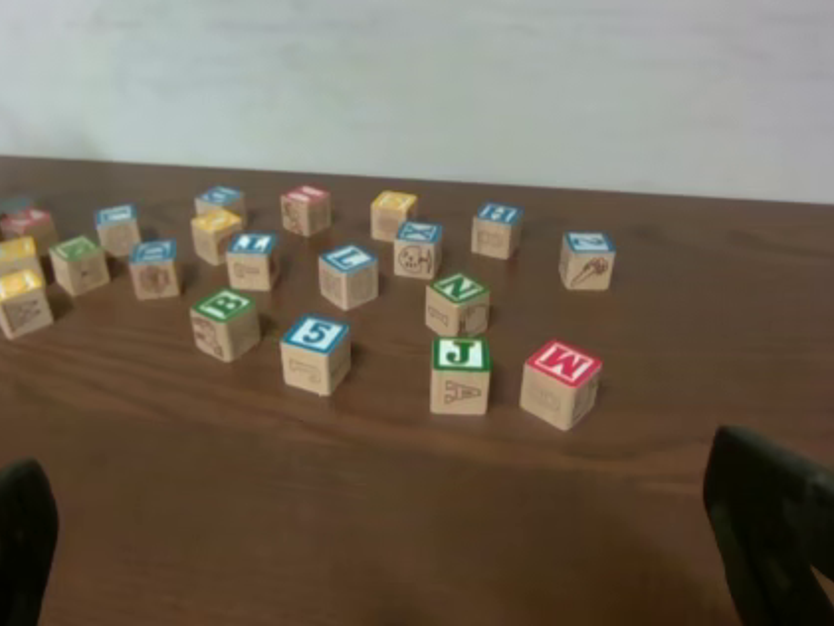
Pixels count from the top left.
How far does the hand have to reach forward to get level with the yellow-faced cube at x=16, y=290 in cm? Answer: 29.7 centimetres.
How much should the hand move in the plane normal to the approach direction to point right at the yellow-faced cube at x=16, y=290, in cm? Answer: 22.4 centimetres left, 11.5 centimetres down.
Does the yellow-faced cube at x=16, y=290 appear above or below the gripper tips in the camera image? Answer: Above.
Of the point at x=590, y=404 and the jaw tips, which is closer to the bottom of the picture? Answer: The jaw tips.
